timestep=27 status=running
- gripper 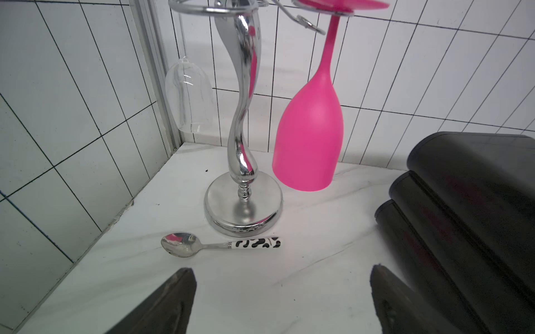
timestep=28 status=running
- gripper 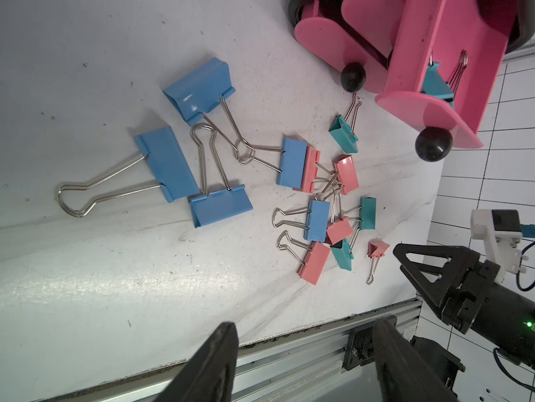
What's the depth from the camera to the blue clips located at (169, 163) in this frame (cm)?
18.2 cm
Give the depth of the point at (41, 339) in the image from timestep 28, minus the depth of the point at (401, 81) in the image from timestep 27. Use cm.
-24.2 cm
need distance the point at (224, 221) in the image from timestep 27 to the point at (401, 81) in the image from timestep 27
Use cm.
45.4 cm
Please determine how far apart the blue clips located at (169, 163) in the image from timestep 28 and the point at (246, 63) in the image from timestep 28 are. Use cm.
11.5 cm
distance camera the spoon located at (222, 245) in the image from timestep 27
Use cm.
29.6 cm
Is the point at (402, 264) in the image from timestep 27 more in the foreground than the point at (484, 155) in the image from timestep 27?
No
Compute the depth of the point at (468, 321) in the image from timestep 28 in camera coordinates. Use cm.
19.4 cm
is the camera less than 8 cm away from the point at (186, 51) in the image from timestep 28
No
